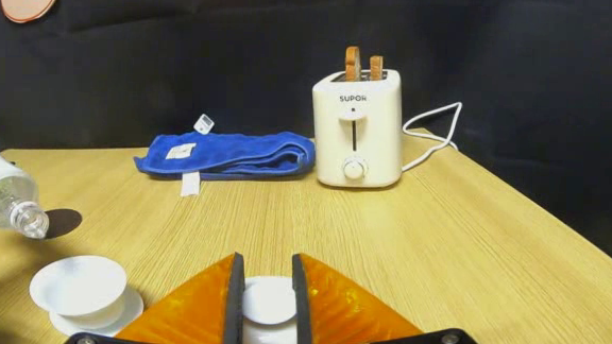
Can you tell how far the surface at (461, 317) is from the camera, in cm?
The surface at (461, 317) sits about 22.3 cm away.

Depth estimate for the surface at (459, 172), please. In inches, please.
18.5 in or so.

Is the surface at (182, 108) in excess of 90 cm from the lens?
no

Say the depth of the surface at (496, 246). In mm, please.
About 298 mm from the camera.

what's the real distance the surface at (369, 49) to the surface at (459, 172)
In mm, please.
Somewhere around 295 mm.

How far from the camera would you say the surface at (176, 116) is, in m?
0.662 m from the camera.

